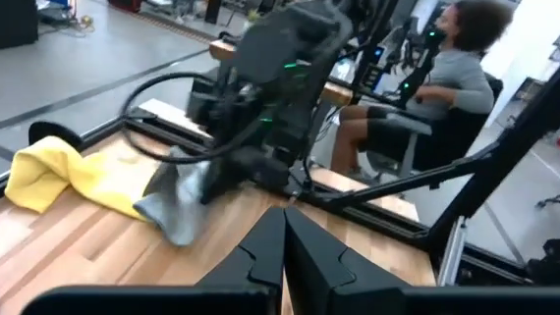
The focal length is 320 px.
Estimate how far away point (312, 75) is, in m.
0.344
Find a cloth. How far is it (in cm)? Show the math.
Pixel: (170, 207)
Opposite edges: (135, 204), (201, 204)
Size in the image = 201 - 135 = 66 px
Actual size ≈ 11.2 cm
Distance = focal length · actual size / size in the image = 320 · 11.2 / 66 = 54.3 cm
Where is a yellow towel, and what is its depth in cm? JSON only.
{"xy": [109, 180], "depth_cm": 55.4}
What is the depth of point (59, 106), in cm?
226.1
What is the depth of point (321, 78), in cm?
35.1
